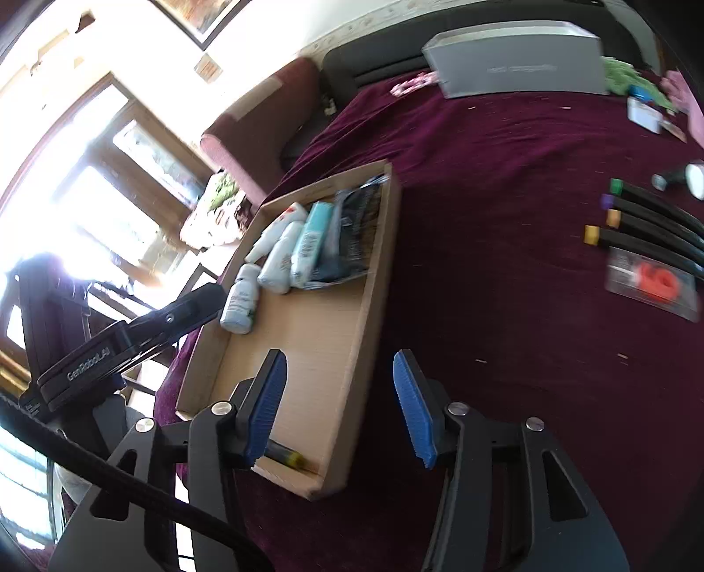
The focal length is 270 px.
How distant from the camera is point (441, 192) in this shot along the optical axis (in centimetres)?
24.6

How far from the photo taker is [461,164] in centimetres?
25.0

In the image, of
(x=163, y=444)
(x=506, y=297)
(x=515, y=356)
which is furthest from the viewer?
(x=506, y=297)

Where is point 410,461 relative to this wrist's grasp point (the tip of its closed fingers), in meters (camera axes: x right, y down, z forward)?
(0.044, 0.071, 0.012)

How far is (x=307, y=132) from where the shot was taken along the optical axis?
4.183 feet

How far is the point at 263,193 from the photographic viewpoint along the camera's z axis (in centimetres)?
132.2

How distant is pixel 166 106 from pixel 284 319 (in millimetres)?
3210

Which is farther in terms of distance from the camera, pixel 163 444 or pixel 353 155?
pixel 353 155

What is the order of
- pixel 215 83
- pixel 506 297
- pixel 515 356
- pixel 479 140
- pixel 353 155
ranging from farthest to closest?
pixel 215 83 → pixel 353 155 → pixel 479 140 → pixel 506 297 → pixel 515 356

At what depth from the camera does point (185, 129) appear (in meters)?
2.296

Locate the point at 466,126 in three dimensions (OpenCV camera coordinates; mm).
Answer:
(165, -209, 275)

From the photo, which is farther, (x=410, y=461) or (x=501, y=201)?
(x=501, y=201)

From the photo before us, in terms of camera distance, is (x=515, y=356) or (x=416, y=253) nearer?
(x=515, y=356)

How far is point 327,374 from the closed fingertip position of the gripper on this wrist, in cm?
8.3

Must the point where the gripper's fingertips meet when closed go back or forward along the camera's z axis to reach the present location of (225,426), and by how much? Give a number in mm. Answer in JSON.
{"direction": "back", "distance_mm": 59}

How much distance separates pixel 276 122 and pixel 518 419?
1.540m

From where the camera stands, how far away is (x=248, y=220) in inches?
60.80

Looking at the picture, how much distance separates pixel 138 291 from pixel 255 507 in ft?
10.101

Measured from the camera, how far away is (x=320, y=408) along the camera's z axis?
0.193 metres

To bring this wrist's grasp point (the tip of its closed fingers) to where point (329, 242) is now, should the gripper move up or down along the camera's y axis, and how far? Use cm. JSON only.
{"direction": "up", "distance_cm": 7.6}

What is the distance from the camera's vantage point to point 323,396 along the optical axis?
197mm

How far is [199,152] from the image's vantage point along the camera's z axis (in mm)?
2647

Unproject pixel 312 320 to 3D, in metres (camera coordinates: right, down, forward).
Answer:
(-0.024, 0.028, 0.243)

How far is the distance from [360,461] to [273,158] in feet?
4.713

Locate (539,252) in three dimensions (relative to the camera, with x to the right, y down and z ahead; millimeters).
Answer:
(150, -28, 161)

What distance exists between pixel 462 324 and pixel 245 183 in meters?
1.392

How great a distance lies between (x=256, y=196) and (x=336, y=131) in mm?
1043
